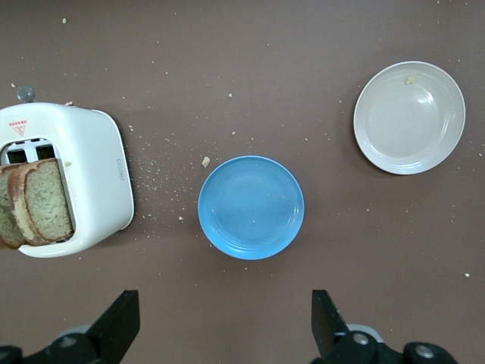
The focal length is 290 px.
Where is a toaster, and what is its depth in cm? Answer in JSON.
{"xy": [38, 130], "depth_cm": 39.9}
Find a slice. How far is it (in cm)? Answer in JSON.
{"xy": [35, 191], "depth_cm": 36.3}
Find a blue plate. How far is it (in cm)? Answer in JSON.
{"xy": [251, 205], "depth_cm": 56.7}
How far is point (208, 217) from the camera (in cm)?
56.5
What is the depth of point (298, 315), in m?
0.603
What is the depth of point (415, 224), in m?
0.571
